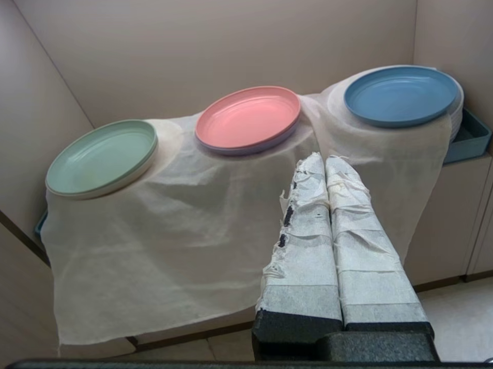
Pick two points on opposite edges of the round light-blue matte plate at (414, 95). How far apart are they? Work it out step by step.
Physical size ≈ 19.5 cm
Edge pixels: (345, 102), (457, 91)
Apparent size = √((457 - 345)² + (102 - 91)²) = 113 px
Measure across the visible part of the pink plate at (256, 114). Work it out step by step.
Physical size ≈ 19.7 cm
Edge pixels: (195, 132), (300, 103)
Apparent size = √((300 - 195)² + (132 - 103)²) = 109 px
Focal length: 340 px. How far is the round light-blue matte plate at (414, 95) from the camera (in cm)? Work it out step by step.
Depth = focal length · physical size / apparent size = 340 · 19.5 / 113 = 58.7 cm
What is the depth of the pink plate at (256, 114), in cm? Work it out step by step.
Depth = focal length · physical size / apparent size = 340 · 19.7 / 109 = 61.4 cm
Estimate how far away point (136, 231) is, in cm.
53.9
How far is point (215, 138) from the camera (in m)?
0.59
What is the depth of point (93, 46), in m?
0.71
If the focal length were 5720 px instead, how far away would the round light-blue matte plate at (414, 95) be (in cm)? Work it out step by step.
Depth = focal length · physical size / apparent size = 5720 · 19.5 / 113 = 987.1 cm
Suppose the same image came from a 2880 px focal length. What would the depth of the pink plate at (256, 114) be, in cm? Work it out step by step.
Depth = focal length · physical size / apparent size = 2880 · 19.7 / 109 = 520.5 cm
